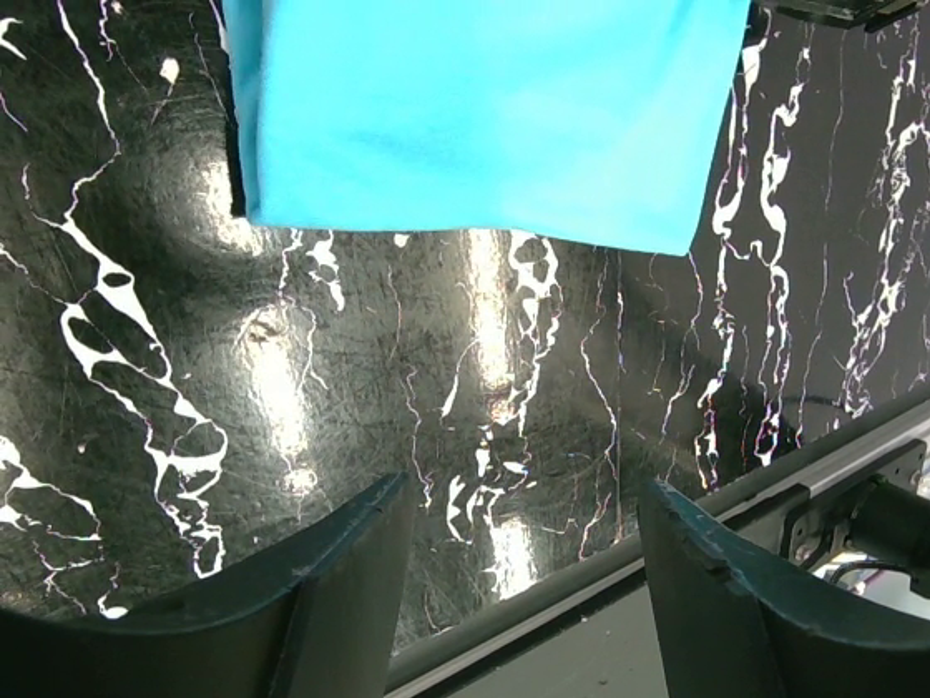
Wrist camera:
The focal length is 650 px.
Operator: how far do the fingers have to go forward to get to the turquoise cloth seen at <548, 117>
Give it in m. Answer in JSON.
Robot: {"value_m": 0.159}
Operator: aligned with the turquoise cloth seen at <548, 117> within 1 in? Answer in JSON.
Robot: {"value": true}
